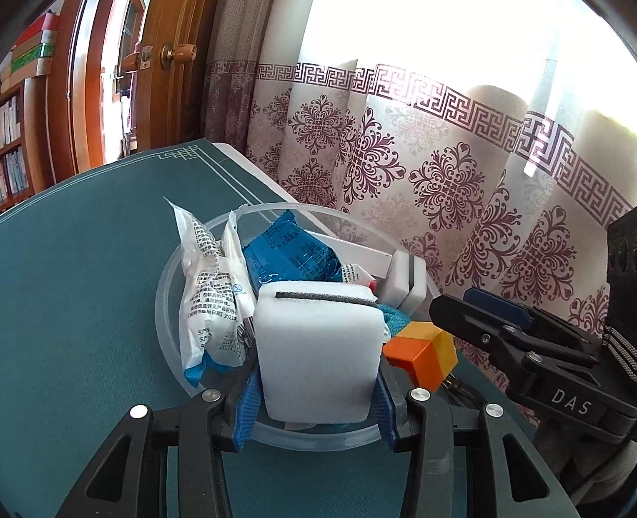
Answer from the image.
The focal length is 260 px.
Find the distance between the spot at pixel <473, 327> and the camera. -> 10.8 cm
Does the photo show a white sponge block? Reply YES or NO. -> YES
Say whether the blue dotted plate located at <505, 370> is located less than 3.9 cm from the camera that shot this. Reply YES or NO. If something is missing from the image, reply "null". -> null
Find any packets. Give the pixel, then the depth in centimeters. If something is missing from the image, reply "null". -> <208, 303>, 11.8 cm
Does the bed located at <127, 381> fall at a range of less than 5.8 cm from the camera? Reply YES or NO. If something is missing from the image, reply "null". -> null
